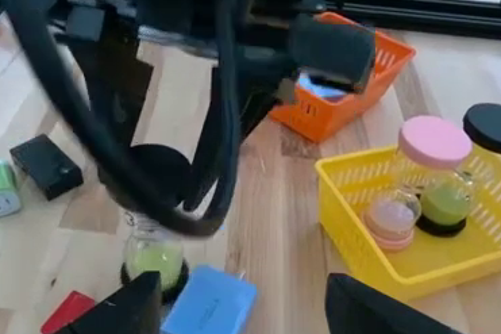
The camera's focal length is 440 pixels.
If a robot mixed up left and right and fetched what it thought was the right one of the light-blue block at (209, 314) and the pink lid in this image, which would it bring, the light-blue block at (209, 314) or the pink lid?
the light-blue block
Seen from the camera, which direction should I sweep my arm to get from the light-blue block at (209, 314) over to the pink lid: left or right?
right
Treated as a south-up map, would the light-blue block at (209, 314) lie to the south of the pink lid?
no
